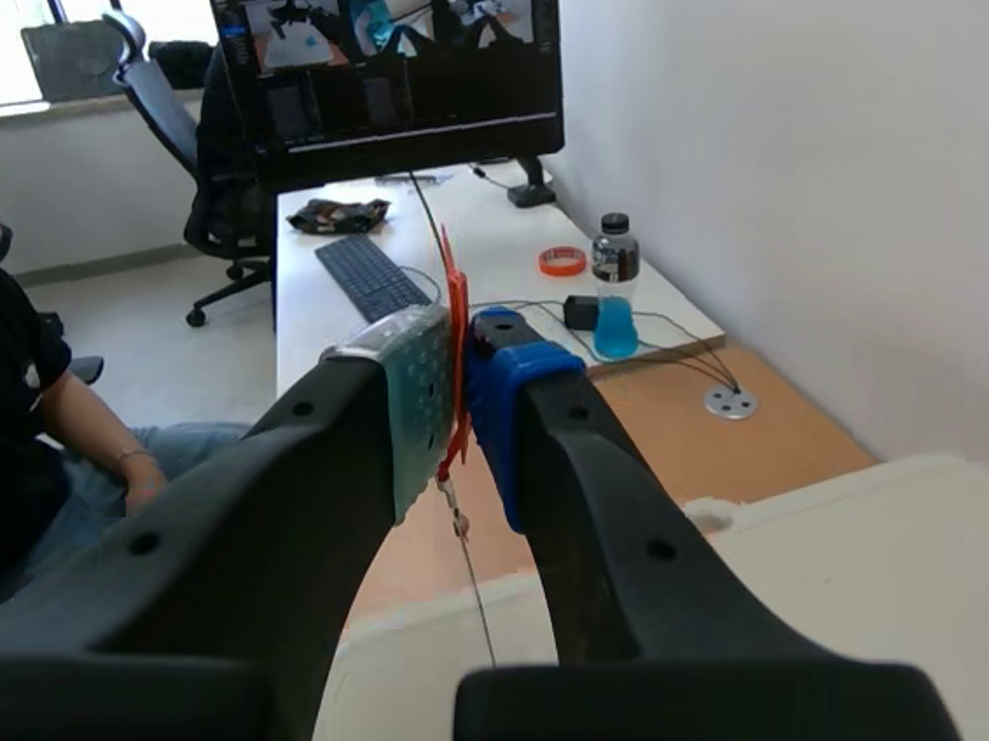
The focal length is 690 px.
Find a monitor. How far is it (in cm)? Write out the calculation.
Location: (371, 72)
Edges: (232, 91), (559, 48)
Apparent span = sqrt((559 - 232)^2 + (91 - 48)^2) = 330 px
Physical span ≈ 60.6 cm
Distance from the camera = focal length * physical span / apparent span = 690 * 60.6 / 330 = 126.7 cm
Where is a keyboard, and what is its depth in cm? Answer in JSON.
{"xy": [374, 285], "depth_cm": 128.8}
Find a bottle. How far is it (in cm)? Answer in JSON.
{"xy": [615, 256], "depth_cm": 97.1}
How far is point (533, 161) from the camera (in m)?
1.653
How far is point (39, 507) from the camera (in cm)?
92.7
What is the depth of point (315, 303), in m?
1.274
